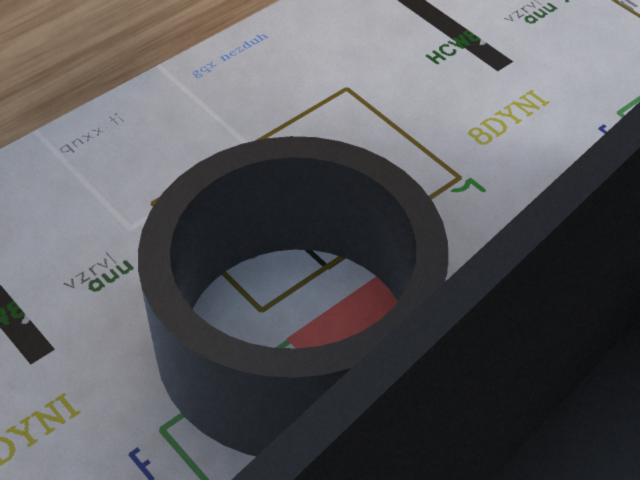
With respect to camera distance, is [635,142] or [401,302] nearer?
[635,142]

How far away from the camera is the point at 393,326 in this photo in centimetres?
33.2

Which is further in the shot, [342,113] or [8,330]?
[342,113]

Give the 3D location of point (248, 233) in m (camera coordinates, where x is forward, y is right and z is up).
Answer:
(0.399, -0.025, 0.002)

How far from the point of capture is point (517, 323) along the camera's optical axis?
280 mm

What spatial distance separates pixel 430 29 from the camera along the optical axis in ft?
1.611

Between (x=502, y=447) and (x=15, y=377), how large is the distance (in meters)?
0.161

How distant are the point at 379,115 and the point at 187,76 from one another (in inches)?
3.24

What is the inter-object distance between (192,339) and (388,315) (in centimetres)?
5.8

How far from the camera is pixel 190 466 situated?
1.171ft

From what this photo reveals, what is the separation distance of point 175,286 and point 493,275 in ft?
0.397

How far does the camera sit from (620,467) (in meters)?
0.353

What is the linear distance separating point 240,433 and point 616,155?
5.73 inches

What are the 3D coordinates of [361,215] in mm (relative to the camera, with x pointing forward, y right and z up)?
(387, 14, 8)

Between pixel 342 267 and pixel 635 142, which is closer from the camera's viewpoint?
pixel 635 142

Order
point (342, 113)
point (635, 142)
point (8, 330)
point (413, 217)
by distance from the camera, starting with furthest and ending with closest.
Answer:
1. point (342, 113)
2. point (8, 330)
3. point (413, 217)
4. point (635, 142)

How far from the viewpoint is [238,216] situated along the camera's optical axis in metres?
0.390

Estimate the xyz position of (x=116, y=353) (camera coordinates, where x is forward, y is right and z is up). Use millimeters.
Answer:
(384, -69, -38)

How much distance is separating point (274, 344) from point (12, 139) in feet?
0.469

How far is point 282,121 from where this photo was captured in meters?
0.455

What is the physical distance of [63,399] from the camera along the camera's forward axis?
14.68 inches

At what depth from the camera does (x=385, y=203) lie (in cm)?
37.2

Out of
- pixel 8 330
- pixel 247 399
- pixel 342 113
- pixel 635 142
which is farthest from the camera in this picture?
pixel 342 113
